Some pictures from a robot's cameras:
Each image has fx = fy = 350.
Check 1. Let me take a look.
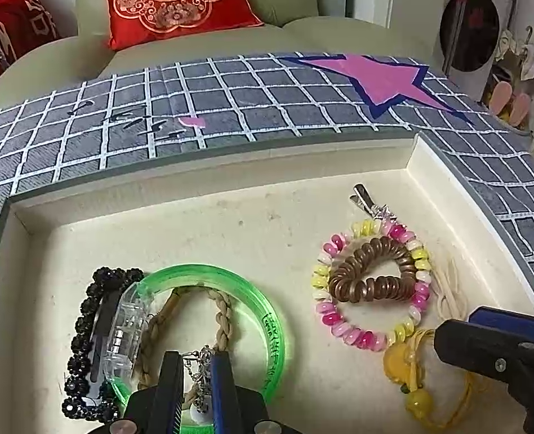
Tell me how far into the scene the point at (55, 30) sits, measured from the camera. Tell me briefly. Maybe 109.0 cm.
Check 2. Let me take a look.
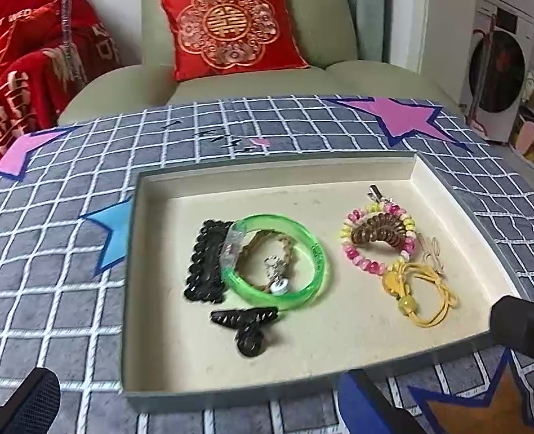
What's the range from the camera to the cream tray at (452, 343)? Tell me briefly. Maybe 17.9 cm.
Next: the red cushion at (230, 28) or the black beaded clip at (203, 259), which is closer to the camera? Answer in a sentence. It's the black beaded clip.
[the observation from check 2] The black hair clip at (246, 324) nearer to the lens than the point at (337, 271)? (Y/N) Y
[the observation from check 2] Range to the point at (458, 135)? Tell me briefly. Depth: 50.0 cm.
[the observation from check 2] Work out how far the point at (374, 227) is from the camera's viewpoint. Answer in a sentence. That's 28.1 cm.
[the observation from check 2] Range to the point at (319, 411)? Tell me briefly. Roughly 17.9 cm.
